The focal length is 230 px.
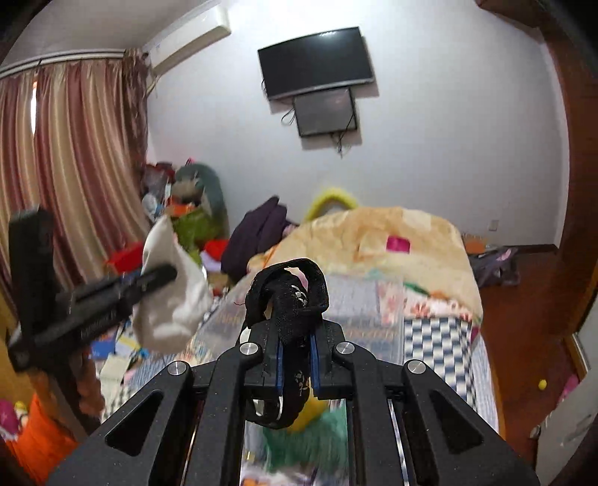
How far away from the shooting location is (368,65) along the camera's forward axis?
105.6cm

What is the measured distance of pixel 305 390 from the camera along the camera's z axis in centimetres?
9.2

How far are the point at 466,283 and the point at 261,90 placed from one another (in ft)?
5.546

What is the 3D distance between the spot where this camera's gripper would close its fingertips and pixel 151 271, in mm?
135

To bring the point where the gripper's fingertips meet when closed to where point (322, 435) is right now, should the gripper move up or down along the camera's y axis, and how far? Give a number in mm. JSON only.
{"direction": "down", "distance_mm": 152}

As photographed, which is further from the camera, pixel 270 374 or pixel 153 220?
pixel 153 220

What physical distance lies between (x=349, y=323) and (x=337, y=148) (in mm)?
1380

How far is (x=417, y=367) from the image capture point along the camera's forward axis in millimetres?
66

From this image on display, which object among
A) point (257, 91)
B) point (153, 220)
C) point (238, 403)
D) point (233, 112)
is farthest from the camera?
point (153, 220)

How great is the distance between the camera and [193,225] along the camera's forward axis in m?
1.648

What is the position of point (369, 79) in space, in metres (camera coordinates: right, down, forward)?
(0.483, -1.052, 1.100)

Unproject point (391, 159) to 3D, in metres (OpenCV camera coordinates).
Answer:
(0.661, -0.594, 1.363)

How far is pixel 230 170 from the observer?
177.3cm

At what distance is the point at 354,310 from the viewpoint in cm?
39.3

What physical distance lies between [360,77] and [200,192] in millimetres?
1469

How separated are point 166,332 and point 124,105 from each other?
2.376 meters

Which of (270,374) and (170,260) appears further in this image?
(170,260)

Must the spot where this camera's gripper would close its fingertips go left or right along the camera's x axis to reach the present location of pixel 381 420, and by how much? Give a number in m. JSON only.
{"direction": "right", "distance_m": 0.023}

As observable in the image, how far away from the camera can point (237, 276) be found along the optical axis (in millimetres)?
998

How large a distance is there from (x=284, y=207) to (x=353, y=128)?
0.720m

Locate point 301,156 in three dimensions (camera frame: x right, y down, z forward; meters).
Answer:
(0.061, -0.651, 1.555)

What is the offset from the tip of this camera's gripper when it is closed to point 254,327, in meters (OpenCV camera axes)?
(-0.018, -0.002, -0.033)

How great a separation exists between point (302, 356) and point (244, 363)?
0.032m

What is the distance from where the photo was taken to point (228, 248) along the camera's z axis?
1022 millimetres

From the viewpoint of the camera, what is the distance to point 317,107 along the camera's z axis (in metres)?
1.290

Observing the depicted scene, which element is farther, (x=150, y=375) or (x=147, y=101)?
(x=147, y=101)

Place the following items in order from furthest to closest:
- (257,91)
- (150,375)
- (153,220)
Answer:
(153,220) > (257,91) > (150,375)
